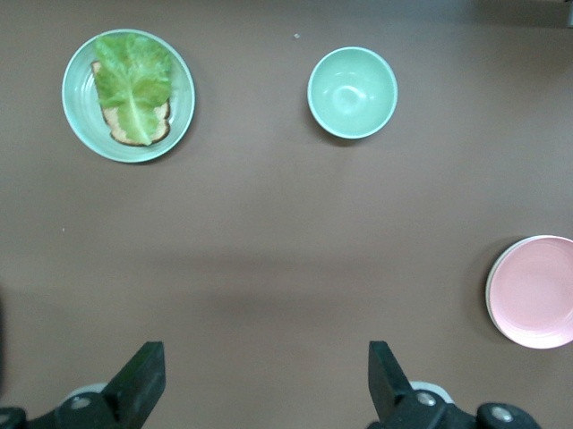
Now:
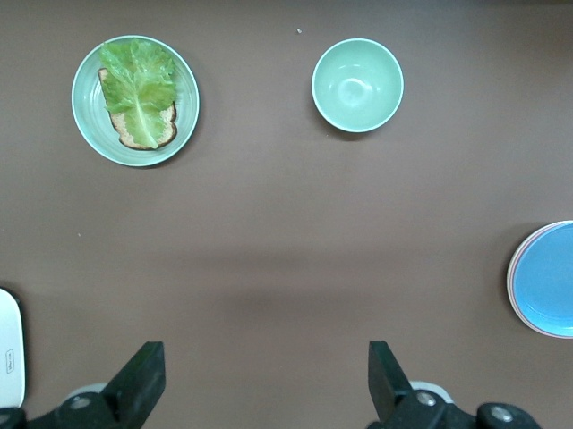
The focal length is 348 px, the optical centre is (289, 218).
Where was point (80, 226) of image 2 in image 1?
[64, 221]
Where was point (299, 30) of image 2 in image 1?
[297, 35]
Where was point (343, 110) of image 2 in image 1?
[337, 116]
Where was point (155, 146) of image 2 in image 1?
[148, 142]
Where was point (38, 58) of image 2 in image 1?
[27, 46]
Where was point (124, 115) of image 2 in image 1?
[116, 110]
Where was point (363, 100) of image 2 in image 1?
[356, 107]
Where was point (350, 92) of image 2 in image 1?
[344, 99]
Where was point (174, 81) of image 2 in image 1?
[169, 78]
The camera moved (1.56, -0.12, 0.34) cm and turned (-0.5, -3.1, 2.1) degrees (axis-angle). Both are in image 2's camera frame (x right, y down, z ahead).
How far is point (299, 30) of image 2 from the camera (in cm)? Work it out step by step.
Match in image 1: (297, 35)
Lens distortion: small
Without the rotation = (297, 35) rotated by (0.5, 3.1, -2.1) degrees = (309, 30)
Shift in x = 309 − 299 = 10 px
Pixels from centre = 309 − 289 = 20 px
Depth = (focal length × move right − pixels from centre × move ahead) ÷ shift = (348 × 1.56 − 20 × 0.34) ÷ 10 = (542.88 − 6.8) ÷ 10 = 536.08 ÷ 10 = 53.6 cm
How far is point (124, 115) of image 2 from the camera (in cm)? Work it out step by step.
Match in image 1: (116, 110)
Lens distortion: small
Without the rotation = (116, 110) rotated by (0.5, 3.1, -2.1) degrees = (135, 115)
Shift in x = 135 − 124 = 11 px
Pixels from centre = 135 − 289 = -154 px
Depth = (focal length × move right − pixels from centre × move ahead) ÷ shift = (348 × 1.56 − (-154) × 0.34) ÷ 11 = (542.88 − (-52.36)) ÷ 11 = 595.24 ÷ 11 = 54.1 cm
